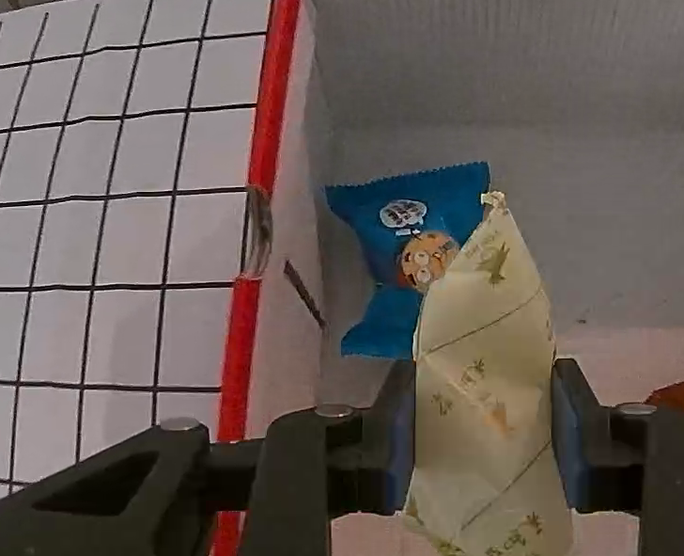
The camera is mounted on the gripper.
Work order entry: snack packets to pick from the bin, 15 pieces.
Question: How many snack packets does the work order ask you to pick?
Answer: 15 pieces

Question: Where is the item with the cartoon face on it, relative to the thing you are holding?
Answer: It is lying beneath and just behind the packet in my gripper, which partly covers it.

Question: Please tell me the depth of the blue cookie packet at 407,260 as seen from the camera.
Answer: 0.258 m.

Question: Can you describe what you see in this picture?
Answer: My dark gripper is holding a pale cream packet with small printed designs above a blue snack packet on a grey surface, beside a white area with a black grid and a red edge.

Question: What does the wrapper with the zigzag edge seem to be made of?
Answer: It seems to be made of thin plastic film.

